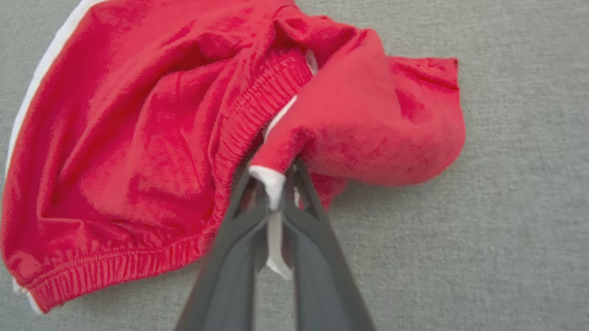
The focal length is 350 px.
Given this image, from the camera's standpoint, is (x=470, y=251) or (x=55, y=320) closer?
(x=470, y=251)

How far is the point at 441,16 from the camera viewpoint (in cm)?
20.8

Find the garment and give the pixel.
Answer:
[147, 117]

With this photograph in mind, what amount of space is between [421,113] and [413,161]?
0.02m

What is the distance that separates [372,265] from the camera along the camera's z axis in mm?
169

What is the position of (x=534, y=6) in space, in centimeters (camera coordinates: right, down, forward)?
(13.5, -8.9, 20.1)

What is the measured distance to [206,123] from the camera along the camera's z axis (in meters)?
0.16

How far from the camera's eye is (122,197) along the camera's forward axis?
0.553 ft

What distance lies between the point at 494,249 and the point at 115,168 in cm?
18.6

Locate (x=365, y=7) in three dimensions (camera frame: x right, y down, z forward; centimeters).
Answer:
(4.5, -10.0, 22.0)

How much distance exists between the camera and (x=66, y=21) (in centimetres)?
25.6

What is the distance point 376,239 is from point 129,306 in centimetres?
13.3

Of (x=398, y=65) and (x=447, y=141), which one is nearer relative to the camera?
(x=447, y=141)

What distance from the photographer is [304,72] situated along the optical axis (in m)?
0.14

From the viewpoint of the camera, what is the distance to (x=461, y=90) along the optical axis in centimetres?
18.9

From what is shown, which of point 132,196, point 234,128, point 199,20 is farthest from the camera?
point 199,20

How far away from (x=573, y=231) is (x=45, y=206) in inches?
9.84

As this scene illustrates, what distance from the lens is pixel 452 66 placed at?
180 mm
